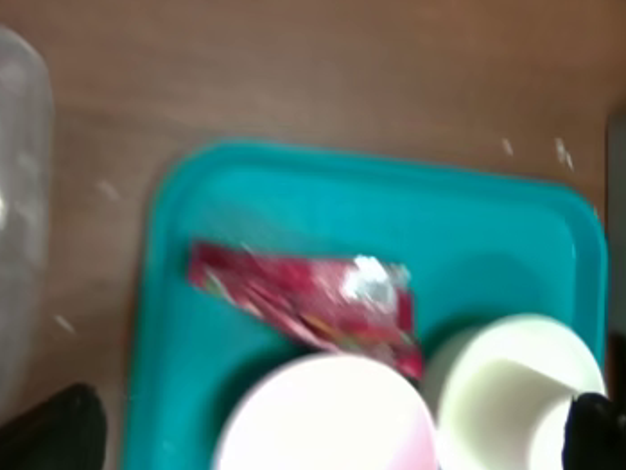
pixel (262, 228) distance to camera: 0.336 m
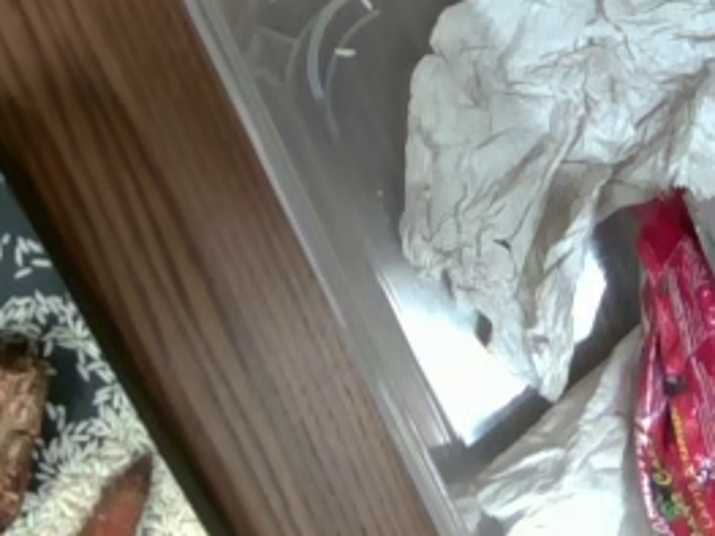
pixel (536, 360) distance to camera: 0.292 m
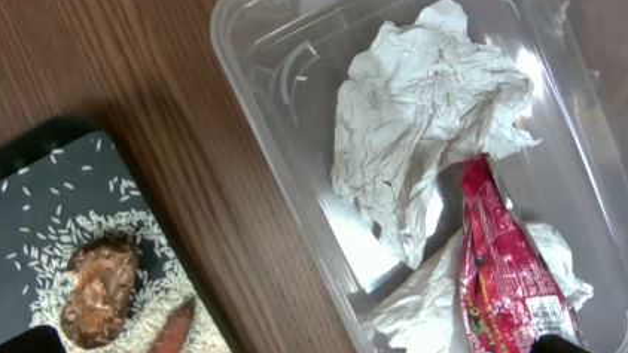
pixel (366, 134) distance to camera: 0.285 m
